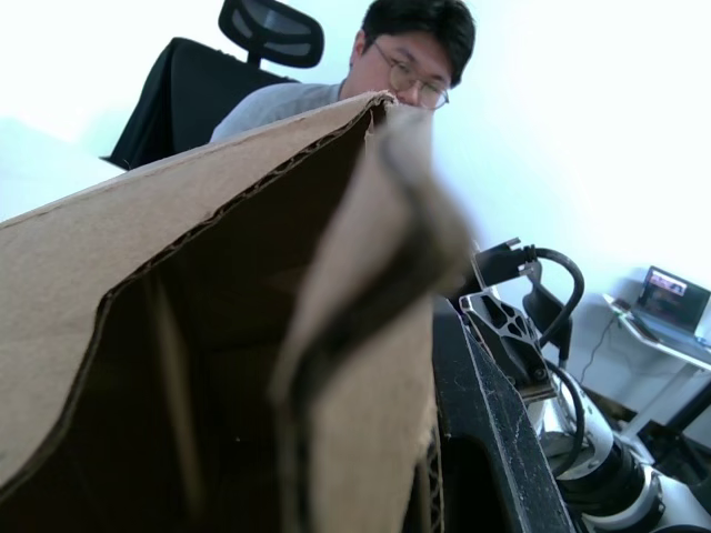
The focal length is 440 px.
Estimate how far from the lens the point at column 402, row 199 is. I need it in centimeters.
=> 7.9 centimeters
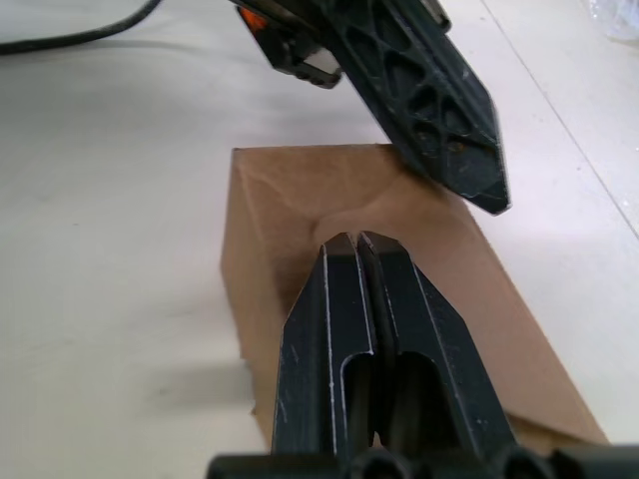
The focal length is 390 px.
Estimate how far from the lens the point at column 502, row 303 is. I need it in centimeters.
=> 11.1 centimeters
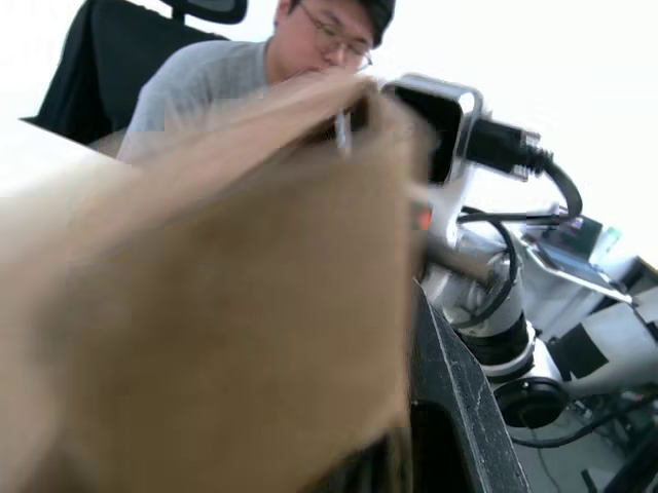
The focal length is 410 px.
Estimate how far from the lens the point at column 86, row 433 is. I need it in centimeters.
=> 6.8 centimeters
